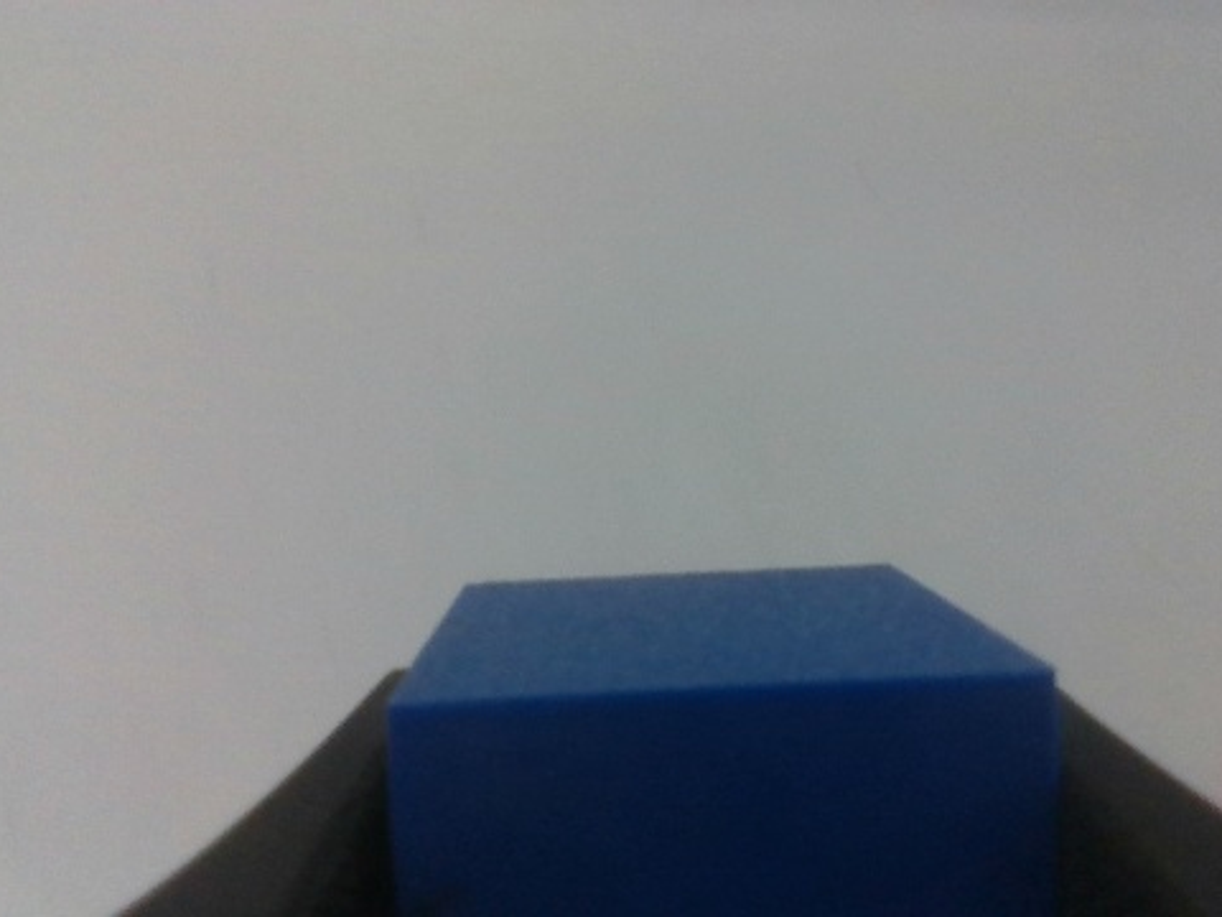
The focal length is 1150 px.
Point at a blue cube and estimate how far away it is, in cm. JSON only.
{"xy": [698, 742], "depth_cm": 9.9}
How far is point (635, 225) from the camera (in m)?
0.30
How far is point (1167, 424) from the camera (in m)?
0.30
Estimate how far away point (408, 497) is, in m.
0.30
